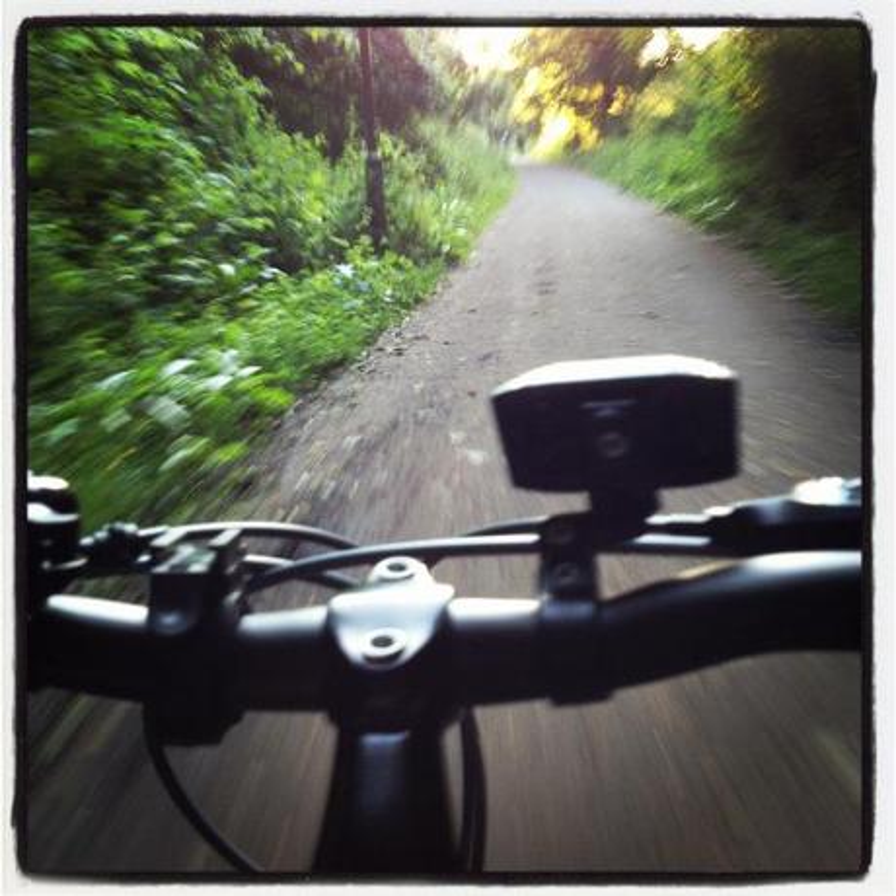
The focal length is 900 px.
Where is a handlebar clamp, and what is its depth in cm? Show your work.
Location: (193, 634)
Edges: (189, 743), (197, 544)
Span in the image = sqrt((197 - 189)^2 + (743 - 544)^2) = 199 px
True span ≈ 6.3 cm
Depth = focal length * true span / span in the image = 900 * 6.3 / 199 = 28.5 cm
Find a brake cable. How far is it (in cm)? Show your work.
Location: (187, 801)
Edges: (143, 711), (246, 873)
Span in the image = sqrt((246 - 143)^2 + (873 - 711)^2) = 192 px
True span ≈ 7.1 cm
Depth = focal length * true span / span in the image = 900 * 7.1 / 192 = 33.3 cm
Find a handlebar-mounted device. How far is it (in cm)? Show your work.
Location: (614, 447)
Edges: (521, 487), (731, 371)
Span in the image = sqrt((731 - 521)^2 + (487 - 371)^2) = 240 px
True span ≈ 7.7 cm
Depth = focal length * true span / span in the image = 900 * 7.7 / 240 = 28.9 cm
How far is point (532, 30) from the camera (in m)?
0.366
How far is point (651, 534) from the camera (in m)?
0.326
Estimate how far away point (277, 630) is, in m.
0.288
